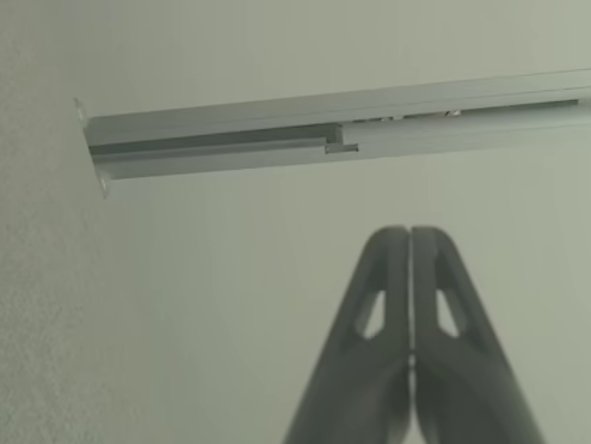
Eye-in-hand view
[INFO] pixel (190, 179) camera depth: 75.5 centimetres
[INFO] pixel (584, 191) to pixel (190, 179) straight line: 42.9 centimetres
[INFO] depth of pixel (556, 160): 71.1 centimetres
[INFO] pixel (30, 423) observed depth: 28.4 centimetres
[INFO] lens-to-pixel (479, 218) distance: 74.4 centimetres
